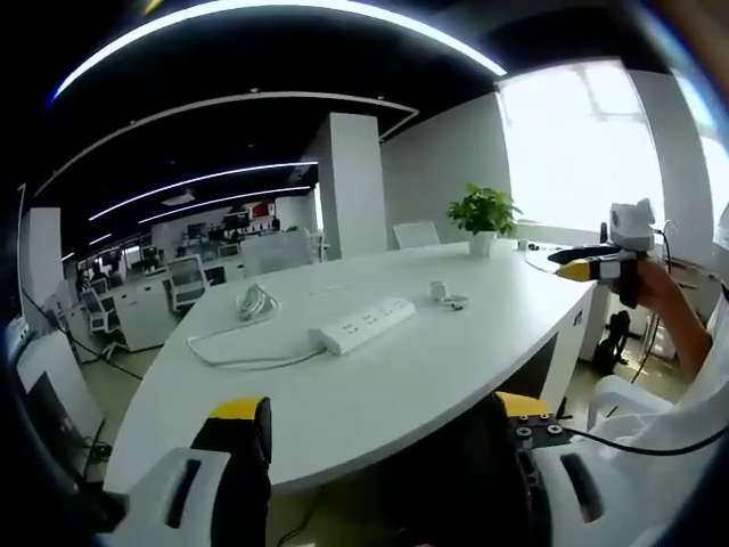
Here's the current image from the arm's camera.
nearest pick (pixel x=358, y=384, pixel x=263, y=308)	pixel x=358, y=384
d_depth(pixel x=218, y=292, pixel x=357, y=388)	0.600 m
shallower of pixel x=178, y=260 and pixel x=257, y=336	pixel x=257, y=336
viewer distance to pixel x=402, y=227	1.786 m
